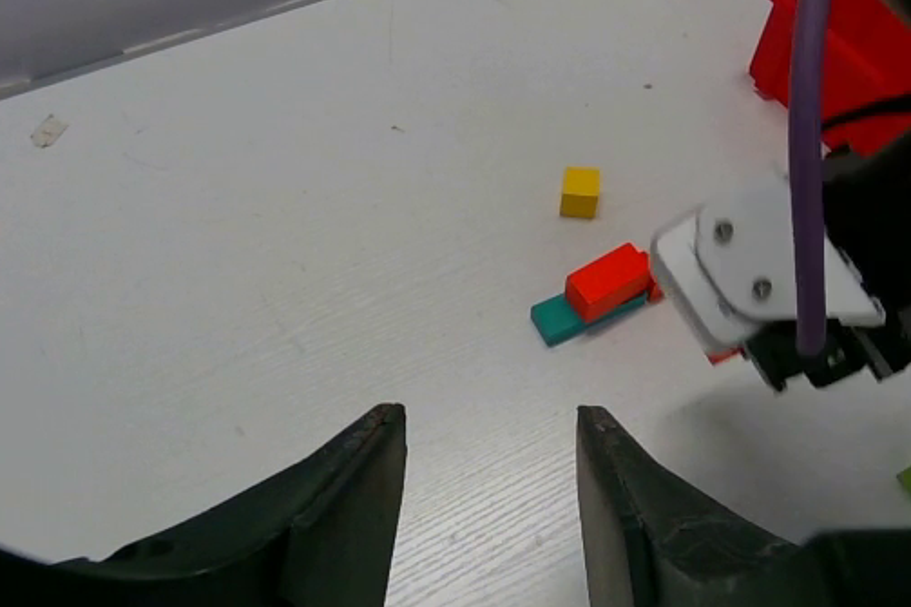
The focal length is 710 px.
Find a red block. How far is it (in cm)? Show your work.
Location: (602, 287)
Edge pixels: (598, 260), (621, 303)
Span in pixels = sqrt((621 - 598)**2 + (303 - 260)**2) = 49 px
Actual span ~ 3.2 cm
Distance from the camera = focal length * actual span / span in pixels = 710 * 3.2 / 49 = 46.4 cm
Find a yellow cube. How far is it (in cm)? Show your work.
Location: (582, 180)
Edge pixels: (578, 216), (583, 169)
Span in pixels = sqrt((583 - 578)**2 + (216 - 169)**2) = 47 px
Actual span ~ 3.3 cm
Distance from the camera = focal length * actual span / span in pixels = 710 * 3.3 / 47 = 49.9 cm
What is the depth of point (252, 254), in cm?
49.3
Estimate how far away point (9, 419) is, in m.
0.432
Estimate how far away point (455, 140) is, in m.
0.545
